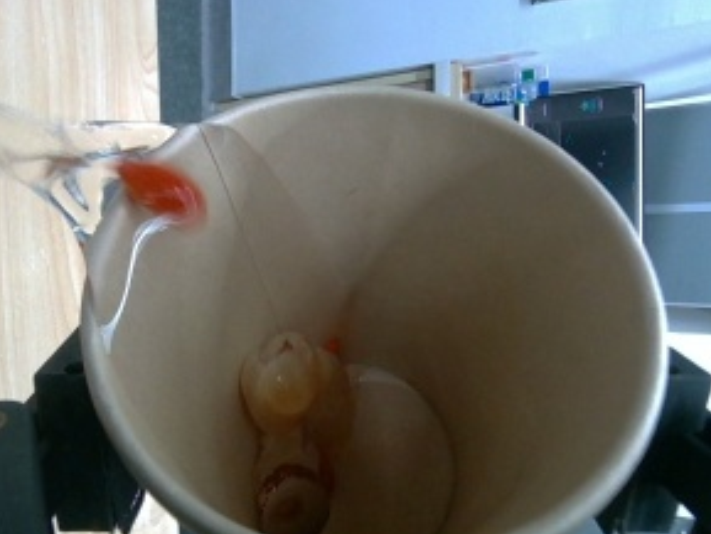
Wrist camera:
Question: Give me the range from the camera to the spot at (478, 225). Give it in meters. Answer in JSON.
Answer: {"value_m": 0.101}

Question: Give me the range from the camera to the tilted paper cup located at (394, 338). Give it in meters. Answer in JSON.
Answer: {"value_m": 0.141}

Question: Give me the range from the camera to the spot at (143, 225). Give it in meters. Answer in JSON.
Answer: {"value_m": 0.080}

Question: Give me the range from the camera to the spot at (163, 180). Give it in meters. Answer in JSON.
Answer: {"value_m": 0.082}

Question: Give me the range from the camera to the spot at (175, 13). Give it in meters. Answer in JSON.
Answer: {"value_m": 1.421}

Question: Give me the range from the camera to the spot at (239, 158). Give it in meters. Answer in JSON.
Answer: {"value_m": 0.092}

